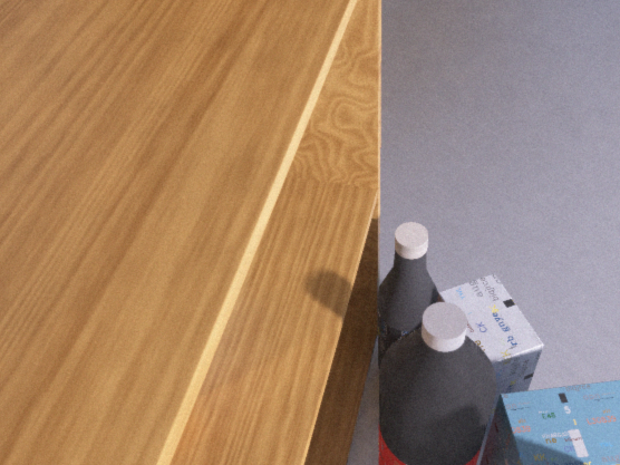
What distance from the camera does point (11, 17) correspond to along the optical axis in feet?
1.348

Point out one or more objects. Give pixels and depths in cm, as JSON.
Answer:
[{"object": "box", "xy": [592, 441], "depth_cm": 51.4}, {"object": "bottle", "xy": [405, 288], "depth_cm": 65.6}]

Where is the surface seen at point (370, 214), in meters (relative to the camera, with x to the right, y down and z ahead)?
(0.054, -0.016, 0.613)

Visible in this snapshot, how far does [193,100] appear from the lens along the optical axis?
344 millimetres

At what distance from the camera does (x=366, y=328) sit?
32.12 inches

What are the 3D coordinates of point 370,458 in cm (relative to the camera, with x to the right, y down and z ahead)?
(6.4, 23.9, 72.7)

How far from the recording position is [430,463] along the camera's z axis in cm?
54.3

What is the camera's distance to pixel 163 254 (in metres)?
0.279

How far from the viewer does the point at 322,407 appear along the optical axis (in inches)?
29.78

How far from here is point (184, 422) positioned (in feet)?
0.788

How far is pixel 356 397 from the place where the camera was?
76.1cm
